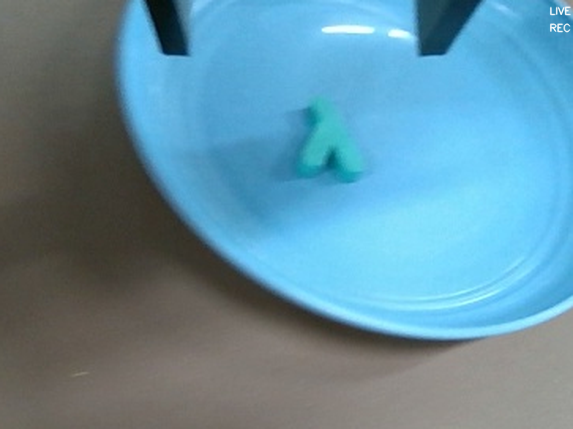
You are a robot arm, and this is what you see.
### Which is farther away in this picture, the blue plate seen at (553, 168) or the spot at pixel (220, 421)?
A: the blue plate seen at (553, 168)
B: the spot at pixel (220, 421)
A

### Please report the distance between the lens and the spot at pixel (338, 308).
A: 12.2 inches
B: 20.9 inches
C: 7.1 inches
C

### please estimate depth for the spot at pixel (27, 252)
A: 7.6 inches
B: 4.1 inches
A

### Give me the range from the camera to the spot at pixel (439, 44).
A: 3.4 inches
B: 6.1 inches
B

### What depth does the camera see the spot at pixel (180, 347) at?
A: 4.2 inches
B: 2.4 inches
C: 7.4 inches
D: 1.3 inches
C

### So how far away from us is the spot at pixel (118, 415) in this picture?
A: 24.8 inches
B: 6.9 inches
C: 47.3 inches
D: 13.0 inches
B

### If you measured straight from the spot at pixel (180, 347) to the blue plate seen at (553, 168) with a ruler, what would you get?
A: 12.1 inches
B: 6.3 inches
B

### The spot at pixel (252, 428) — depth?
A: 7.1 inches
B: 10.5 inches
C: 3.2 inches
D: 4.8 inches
A

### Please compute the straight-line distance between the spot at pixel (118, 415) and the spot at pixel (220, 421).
1.2 inches

